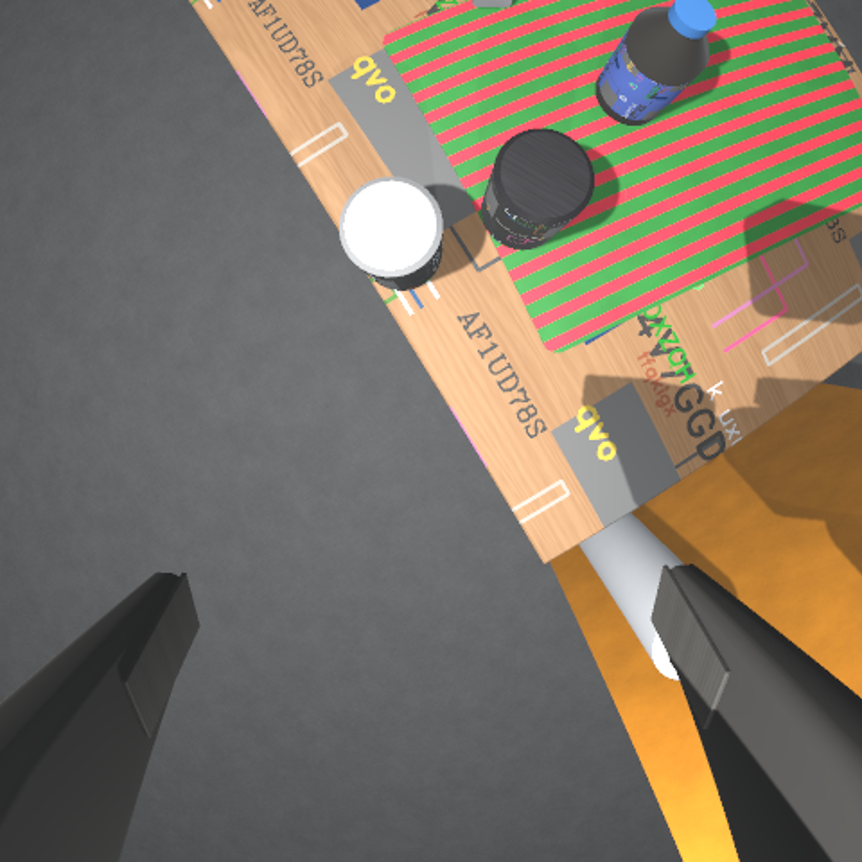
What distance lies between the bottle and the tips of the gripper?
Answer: Around 0.406 m to the bottle.
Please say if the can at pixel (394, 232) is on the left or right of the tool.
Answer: For the can at pixel (394, 232), it's left.
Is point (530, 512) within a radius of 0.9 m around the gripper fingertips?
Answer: yep
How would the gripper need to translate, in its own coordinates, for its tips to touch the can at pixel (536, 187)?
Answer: Move the gripper 0.072 m to the right, 0.077 m up and 0.301 m forward.
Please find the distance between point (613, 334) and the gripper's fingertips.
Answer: My estimate: 0.433 m.
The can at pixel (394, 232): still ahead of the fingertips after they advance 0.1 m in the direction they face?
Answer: yep
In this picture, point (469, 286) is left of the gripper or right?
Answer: Pretty sure it's right.
